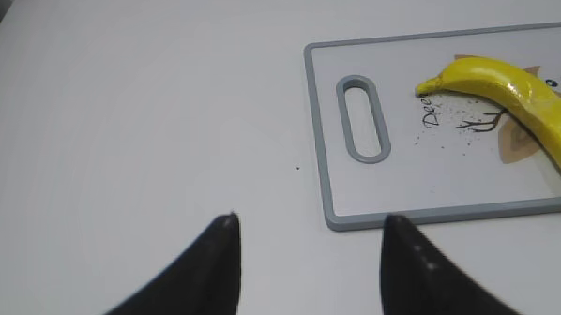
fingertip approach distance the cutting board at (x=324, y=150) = 28.5 centimeters
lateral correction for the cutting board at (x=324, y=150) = Right
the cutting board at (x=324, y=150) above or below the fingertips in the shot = Above
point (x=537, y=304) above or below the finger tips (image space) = Below
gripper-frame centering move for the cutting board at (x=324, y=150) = 1.6 centimeters to the right; 9.5 centimeters down
